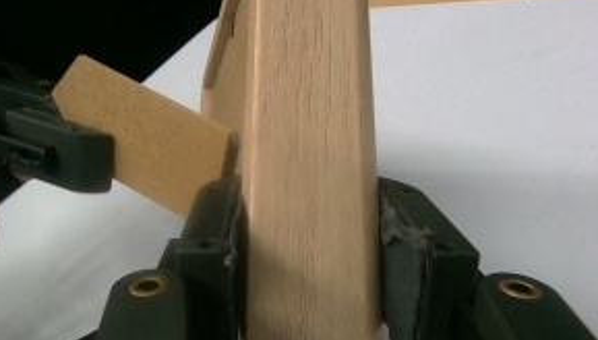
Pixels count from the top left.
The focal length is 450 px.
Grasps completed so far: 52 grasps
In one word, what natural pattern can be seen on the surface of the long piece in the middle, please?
Grain
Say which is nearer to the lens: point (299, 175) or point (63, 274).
point (299, 175)
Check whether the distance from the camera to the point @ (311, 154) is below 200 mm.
yes
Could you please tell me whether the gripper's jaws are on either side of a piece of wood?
Yes, the jaws are on either side of a piece of wood.
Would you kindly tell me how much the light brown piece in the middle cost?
I can't tell from the photo.
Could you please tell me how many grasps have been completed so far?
So far, 52 grasps have been completed.
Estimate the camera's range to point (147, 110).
roughly 155 mm
